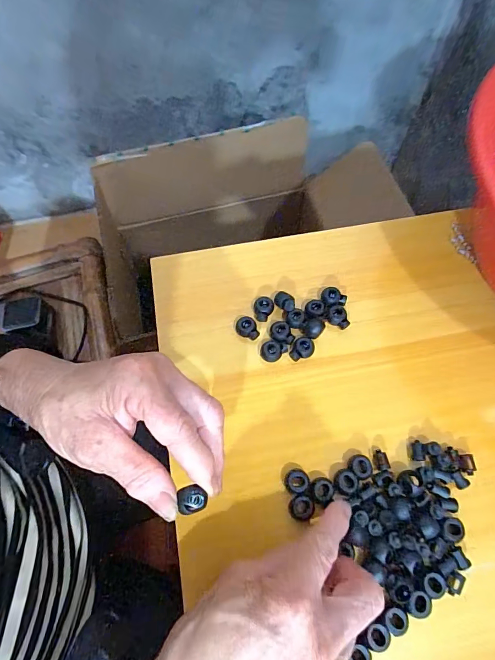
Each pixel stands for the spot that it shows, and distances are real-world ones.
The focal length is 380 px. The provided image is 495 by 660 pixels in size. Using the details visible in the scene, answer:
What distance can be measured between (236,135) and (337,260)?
429 mm

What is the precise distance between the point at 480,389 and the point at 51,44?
86.2cm

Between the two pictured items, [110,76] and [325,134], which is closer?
[110,76]

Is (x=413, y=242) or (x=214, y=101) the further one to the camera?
(x=214, y=101)

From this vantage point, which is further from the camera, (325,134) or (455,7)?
(325,134)

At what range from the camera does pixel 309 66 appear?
2.608ft

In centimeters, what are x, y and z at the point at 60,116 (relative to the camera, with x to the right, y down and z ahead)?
(-39.4, -44.8, 79.3)

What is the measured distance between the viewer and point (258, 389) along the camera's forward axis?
0.31 m

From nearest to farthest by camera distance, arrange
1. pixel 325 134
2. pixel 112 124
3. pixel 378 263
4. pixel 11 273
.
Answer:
pixel 378 263 < pixel 11 273 < pixel 112 124 < pixel 325 134

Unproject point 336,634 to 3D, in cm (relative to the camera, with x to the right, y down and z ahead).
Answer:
(4.4, 15.1, 18.7)

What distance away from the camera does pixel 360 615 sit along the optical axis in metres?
0.20

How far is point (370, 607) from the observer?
0.663ft

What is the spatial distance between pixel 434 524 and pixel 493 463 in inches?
2.81

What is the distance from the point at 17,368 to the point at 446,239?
1.240ft

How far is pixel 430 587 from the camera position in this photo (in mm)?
244

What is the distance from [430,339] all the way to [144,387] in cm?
25.0

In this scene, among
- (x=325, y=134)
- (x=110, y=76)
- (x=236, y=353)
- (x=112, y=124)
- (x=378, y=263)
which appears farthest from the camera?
(x=325, y=134)

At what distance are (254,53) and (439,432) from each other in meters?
0.78

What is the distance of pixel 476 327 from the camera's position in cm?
33.2

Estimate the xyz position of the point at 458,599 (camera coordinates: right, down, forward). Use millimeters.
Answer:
(139, 177, 247)

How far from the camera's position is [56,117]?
2.607ft

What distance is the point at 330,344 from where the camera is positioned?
1.070ft

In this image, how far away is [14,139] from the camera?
0.81 meters
